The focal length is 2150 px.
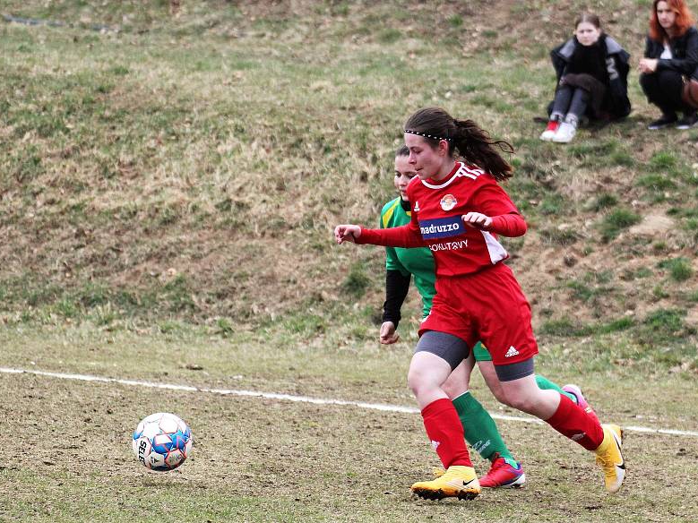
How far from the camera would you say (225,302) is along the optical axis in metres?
26.9

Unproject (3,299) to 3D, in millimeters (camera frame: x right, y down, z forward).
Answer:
(-4389, 483, 27272)

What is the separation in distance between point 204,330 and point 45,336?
2.02m

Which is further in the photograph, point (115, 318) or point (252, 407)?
point (115, 318)

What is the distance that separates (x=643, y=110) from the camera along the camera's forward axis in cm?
3101

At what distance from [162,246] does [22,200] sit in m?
3.09

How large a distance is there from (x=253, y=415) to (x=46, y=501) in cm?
591

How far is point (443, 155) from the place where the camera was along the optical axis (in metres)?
11.0

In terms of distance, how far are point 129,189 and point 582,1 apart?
440 inches

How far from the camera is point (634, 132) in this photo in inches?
1165

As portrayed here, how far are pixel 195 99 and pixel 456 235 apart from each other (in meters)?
24.0

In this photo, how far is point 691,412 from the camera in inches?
722

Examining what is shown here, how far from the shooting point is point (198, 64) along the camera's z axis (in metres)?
37.4

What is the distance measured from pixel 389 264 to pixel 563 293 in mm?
12259

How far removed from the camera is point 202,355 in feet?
76.6

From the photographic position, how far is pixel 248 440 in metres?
14.4

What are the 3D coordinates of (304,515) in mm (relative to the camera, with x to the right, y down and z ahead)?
(-210, 1189, 10055)

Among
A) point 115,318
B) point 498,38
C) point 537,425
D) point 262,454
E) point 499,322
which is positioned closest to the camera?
point 499,322

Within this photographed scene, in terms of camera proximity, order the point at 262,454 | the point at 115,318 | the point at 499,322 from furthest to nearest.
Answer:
the point at 115,318 → the point at 262,454 → the point at 499,322

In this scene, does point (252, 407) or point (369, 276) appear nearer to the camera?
point (252, 407)

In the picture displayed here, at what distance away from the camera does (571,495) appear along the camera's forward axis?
11506 millimetres

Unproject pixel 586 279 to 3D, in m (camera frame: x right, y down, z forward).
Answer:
(2.80, 0.22, 25.34)

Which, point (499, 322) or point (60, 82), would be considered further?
point (60, 82)
